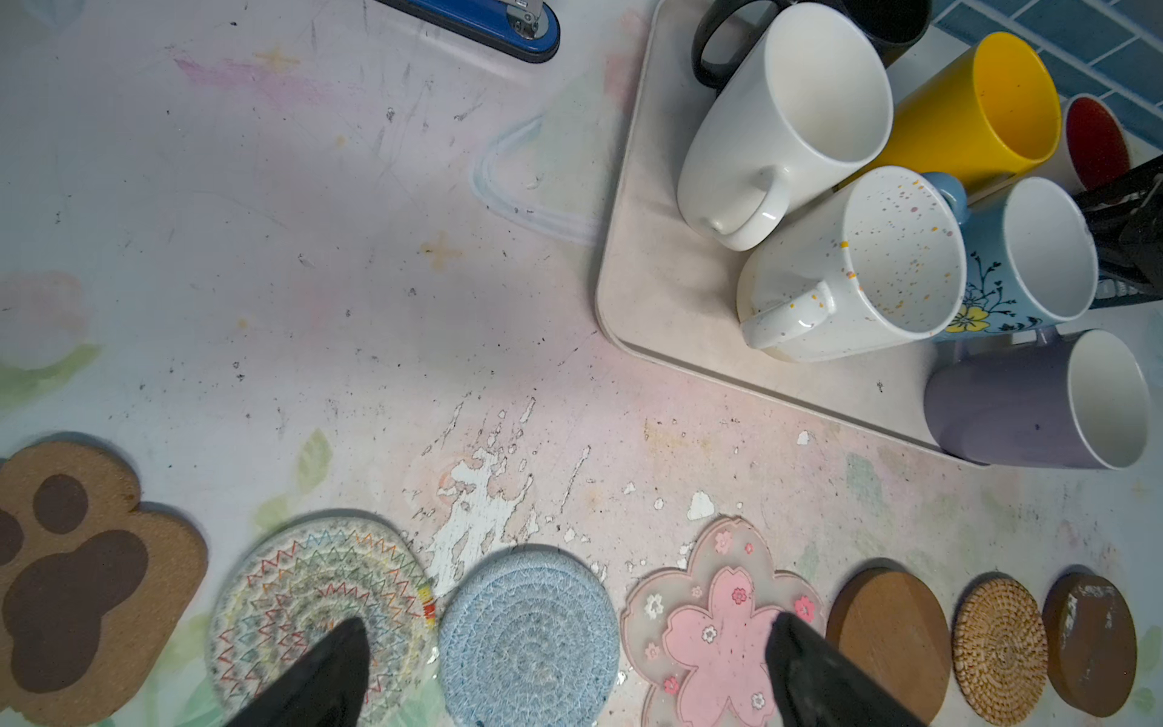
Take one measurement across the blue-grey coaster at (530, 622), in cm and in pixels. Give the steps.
Actual size ≈ 10.6 cm
Opposite edges: (440, 638), (618, 638)
Apparent size = 618 - 440 = 178 px
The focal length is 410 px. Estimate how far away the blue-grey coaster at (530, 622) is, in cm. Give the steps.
Distance = focal length * actual size / apparent size = 410 * 10.6 / 178 = 24.4 cm
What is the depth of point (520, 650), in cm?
23.7
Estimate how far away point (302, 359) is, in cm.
22.6
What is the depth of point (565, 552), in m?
0.255
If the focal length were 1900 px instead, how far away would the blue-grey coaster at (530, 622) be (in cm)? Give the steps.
Distance = focal length * actual size / apparent size = 1900 * 10.6 / 178 = 113.1 cm
